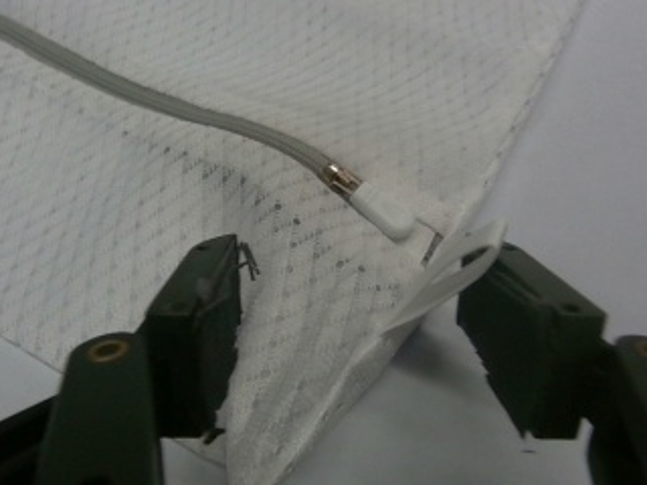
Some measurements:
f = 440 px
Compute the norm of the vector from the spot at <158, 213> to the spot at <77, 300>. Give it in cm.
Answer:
~3.6 cm.
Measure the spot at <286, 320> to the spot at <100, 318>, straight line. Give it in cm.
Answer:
~5.9 cm.
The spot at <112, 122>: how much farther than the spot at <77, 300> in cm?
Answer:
~2.8 cm.
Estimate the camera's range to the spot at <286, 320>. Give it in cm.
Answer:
~11.1 cm.
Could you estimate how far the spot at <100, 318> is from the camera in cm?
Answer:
~12.8 cm.
